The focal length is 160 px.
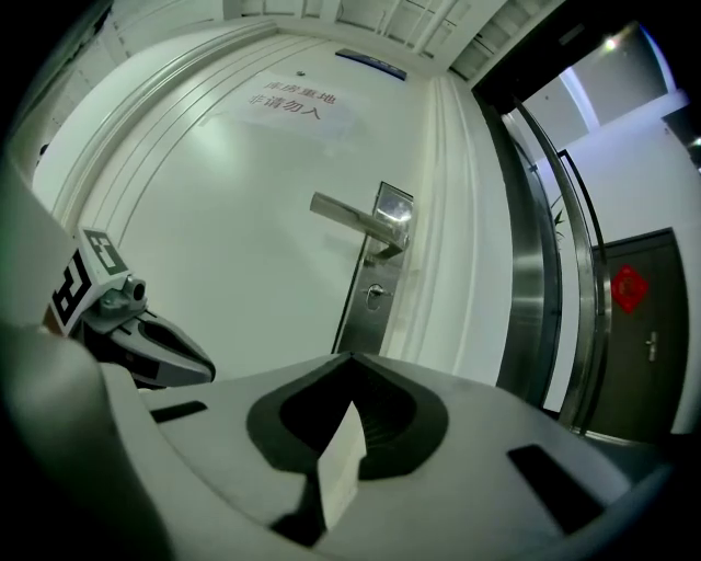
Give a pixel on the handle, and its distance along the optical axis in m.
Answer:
(348, 216), 0.184 m

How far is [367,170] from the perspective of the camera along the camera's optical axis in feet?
0.93

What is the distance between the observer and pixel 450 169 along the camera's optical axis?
0.953 ft

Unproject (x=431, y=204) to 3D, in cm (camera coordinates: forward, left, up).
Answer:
(27.7, -14.9, 13.4)

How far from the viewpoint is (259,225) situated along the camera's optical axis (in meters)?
0.22

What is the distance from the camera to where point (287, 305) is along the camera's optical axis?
22.1cm

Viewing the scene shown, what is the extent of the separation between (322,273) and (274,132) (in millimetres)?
294

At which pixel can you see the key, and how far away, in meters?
(377, 293), 0.245 meters

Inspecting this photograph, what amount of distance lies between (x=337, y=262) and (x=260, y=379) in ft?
0.64

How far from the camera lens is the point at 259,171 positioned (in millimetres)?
228

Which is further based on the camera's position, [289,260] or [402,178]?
[402,178]

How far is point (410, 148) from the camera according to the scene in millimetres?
322

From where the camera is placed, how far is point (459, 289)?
0.24 m

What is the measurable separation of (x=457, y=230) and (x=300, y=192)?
276 mm

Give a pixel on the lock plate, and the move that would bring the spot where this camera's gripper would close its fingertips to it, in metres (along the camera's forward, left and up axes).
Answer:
(356, 325), offset (0.126, -0.015, -0.019)

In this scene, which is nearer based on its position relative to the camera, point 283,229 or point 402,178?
point 283,229

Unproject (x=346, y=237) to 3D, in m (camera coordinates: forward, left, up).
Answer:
(0.256, 0.007, 0.062)

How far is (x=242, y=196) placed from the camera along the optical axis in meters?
0.22

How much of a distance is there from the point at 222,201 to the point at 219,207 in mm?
12

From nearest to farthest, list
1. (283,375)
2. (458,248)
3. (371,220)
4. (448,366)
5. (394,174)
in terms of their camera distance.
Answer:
(283,375)
(371,220)
(448,366)
(458,248)
(394,174)
